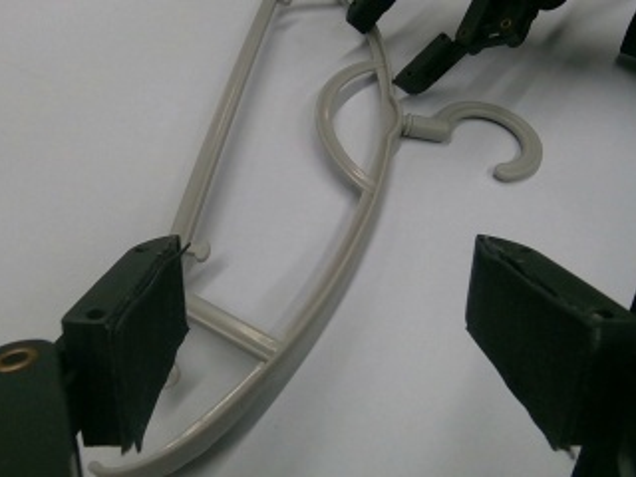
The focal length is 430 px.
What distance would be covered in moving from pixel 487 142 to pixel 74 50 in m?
0.287

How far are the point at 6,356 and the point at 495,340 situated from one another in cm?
9.1

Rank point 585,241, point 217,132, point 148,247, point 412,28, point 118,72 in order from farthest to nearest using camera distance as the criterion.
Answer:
1. point 412,28
2. point 118,72
3. point 217,132
4. point 585,241
5. point 148,247

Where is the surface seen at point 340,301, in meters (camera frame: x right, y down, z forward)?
(0.010, 0.028, 0.196)

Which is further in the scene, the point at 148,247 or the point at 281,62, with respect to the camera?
the point at 281,62

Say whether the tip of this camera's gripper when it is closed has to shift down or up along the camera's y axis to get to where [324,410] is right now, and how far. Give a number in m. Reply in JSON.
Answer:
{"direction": "down", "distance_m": 0.059}

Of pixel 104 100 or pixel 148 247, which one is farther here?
pixel 104 100

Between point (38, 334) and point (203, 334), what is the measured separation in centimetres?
7.0

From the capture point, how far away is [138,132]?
0.250m

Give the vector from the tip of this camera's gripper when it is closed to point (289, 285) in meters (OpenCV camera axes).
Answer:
(-0.014, 0.014, 0.084)

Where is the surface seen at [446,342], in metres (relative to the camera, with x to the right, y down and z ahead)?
(0.054, 0.044, 0.188)

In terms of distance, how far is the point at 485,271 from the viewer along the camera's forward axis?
0.096 metres

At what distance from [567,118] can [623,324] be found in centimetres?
25.8

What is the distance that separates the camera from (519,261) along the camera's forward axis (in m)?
0.089

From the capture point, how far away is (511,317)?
8.8 cm

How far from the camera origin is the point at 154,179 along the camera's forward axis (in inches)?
9.00

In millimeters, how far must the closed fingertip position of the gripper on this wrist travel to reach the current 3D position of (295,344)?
78

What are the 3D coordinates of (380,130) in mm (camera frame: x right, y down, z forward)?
(37, -66, 266)

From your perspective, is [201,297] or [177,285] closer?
[177,285]

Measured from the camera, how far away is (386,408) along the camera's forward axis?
0.556 feet

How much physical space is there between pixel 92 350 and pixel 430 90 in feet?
0.914

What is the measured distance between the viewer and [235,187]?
0.230m

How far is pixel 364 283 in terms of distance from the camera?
202mm

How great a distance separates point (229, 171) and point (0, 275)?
12.2cm

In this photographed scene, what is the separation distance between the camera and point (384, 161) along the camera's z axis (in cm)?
24.7

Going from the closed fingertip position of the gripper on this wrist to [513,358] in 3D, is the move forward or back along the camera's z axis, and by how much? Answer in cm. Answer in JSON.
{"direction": "back", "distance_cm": 2.6}

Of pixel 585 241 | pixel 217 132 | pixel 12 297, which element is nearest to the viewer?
pixel 12 297
